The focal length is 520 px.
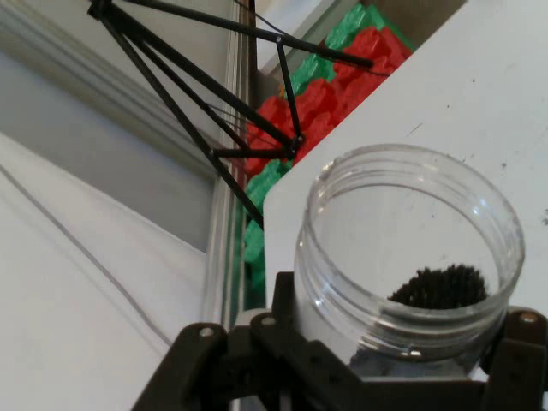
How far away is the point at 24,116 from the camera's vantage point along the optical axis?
90.8 centimetres

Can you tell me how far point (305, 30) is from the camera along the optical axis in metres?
1.271

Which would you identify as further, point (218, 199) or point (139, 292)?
point (218, 199)

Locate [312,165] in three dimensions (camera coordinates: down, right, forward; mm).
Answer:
(-65, 61, 833)

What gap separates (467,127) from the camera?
0.598 metres

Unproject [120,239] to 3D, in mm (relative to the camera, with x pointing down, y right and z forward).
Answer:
(58, -264, 892)

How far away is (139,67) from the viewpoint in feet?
2.765

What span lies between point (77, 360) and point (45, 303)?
9.1 cm

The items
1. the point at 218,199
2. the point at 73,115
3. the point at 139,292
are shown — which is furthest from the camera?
the point at 218,199

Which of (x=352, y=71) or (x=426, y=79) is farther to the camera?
(x=352, y=71)

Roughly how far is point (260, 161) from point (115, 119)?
1.039ft

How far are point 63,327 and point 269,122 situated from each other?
0.510 metres

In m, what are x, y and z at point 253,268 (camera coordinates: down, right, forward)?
(0.116, -0.038, 0.957)

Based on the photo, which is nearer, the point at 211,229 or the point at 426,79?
the point at 426,79

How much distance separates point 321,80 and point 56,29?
538 millimetres

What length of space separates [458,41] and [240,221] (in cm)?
53.5

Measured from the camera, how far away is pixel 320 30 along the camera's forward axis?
1.257m

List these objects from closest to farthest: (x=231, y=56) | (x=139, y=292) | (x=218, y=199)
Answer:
(x=139, y=292), (x=218, y=199), (x=231, y=56)

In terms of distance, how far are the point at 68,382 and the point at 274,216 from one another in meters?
0.378

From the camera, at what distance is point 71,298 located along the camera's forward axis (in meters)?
0.752

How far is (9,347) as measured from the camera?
2.125 ft

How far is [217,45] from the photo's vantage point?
1.814 meters

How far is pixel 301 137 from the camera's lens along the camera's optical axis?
3.308ft
